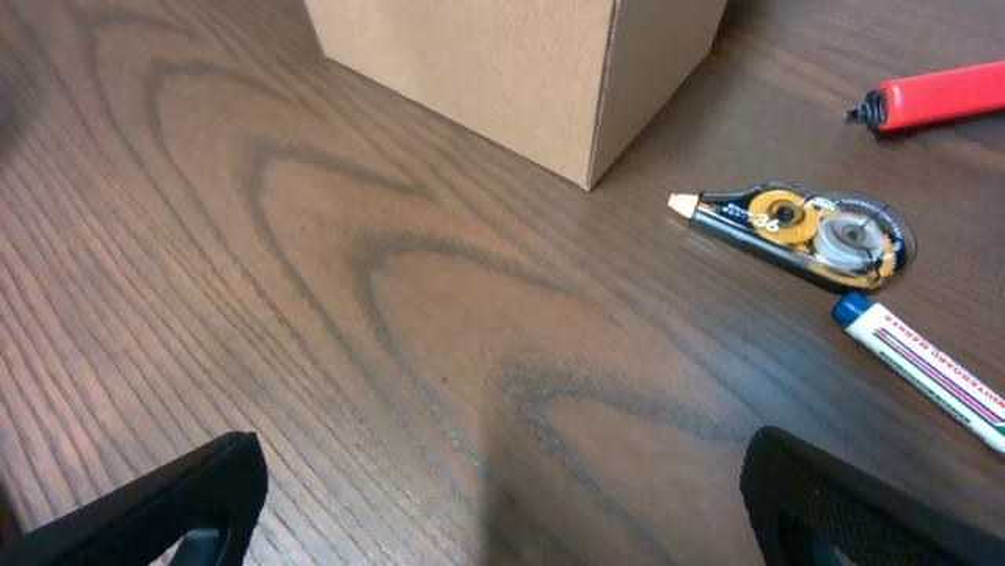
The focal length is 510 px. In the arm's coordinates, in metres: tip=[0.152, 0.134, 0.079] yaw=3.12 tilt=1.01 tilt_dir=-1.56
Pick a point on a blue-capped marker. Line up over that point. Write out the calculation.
Blue-capped marker: pixel (939, 378)
Going straight down, the gripper lands at: (511, 532)
Error right in the picture ≈ 0.153 m
Error up in the picture ≈ 0.047 m
Picture right, in the arm's axes = (cos(yaw), sin(yaw)) = (cos(3.12), sin(3.12)) = (-1.000, 0.022)
Picture up, in the arm's axes = (-sin(yaw), cos(yaw)) = (-0.022, -1.000)
Move = error right × picture right + error up × picture up = 0.153 × (-1.000, 0.022) + 0.047 × (-0.022, -1.000) = (-0.154, -0.044) m
New position = tip + move = (0.152, 0.134) + (-0.154, -0.044) = (-0.002, 0.090) m
Distance to move = √((-0.154)² + (-0.044)²) = 0.160 m
Lined up already (within 0.02 m)? 0.160 ≥ 0.02, so no
